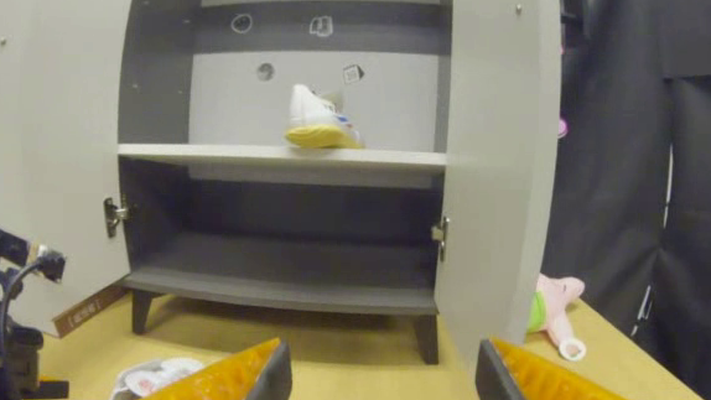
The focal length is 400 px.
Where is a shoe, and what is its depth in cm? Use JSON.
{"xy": [322, 129], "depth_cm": 43.8}
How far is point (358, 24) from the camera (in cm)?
69.0
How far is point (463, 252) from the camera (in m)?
0.370
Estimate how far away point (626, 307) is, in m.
1.026
